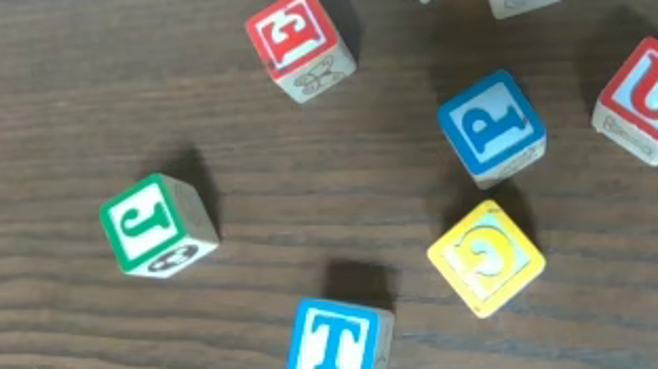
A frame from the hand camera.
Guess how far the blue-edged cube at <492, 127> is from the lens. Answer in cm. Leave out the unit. 24.2
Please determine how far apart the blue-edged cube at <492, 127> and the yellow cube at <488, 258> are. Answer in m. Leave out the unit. 0.046
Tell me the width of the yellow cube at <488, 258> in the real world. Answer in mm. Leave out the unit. 29
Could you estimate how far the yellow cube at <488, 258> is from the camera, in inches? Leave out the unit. 9.2
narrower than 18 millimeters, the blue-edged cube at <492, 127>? No
